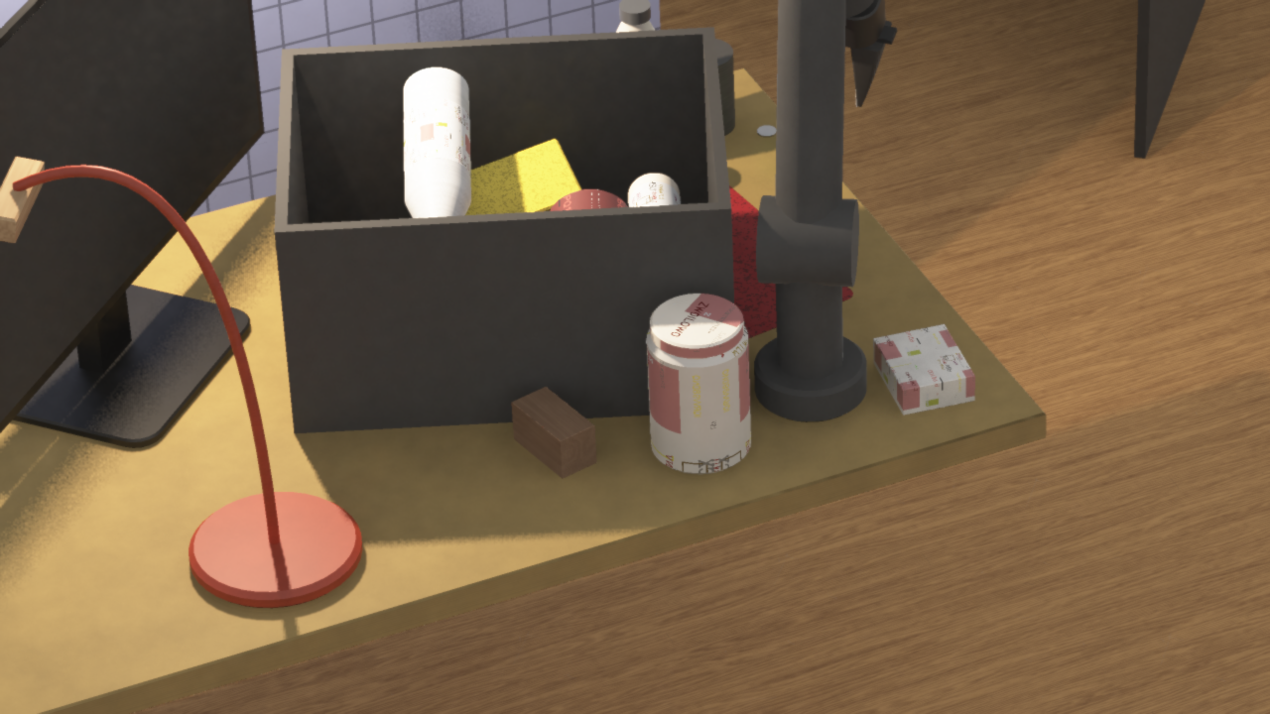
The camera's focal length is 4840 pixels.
distance camera the block near (554,432)
(in metres) 4.27m
Say how far the jar near (698,384) is from the block near (554,432). (in metres) 0.14m
Which is nearer in depth, the jar near (698,384) or the spot at (994,347)? The jar near (698,384)
The spot at (1062,208) is how far from the camera, in metres? 5.76m
Depth-wise, the box near (924,369) or the spot at (1223,651): which comes first? The box near (924,369)
Do you think the spot at (995,669) or the spot at (668,387) is closer to the camera? The spot at (668,387)
